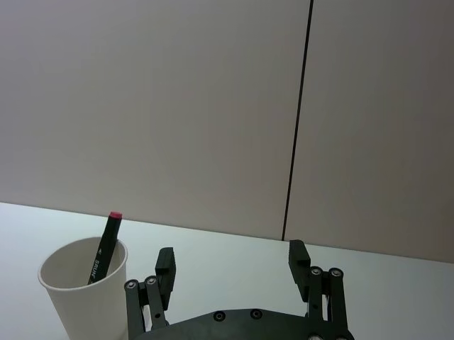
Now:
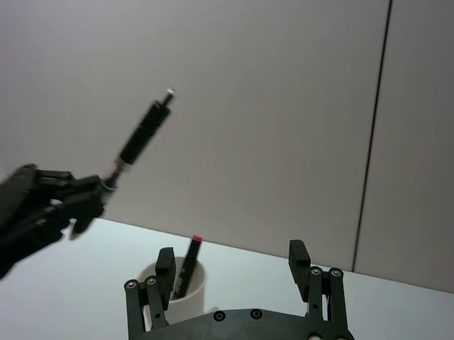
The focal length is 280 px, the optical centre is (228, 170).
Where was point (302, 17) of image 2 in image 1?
out of view
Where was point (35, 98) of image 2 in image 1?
out of view
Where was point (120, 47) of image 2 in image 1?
[51, 14]
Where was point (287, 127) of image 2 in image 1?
[241, 105]
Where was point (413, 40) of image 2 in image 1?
[360, 15]
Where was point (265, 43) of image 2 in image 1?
[215, 15]
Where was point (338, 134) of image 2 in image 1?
[291, 111]
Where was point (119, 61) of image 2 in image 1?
[51, 31]
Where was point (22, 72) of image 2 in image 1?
out of view
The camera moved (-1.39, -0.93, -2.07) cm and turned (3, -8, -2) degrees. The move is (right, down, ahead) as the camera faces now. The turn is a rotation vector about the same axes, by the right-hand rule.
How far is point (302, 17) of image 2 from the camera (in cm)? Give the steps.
Same point in image 1: out of view, so can't triangulate
Depth: about 47.6 cm
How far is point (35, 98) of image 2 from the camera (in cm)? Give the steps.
Same point in image 1: out of view, so can't triangulate
Depth: about 70.5 cm
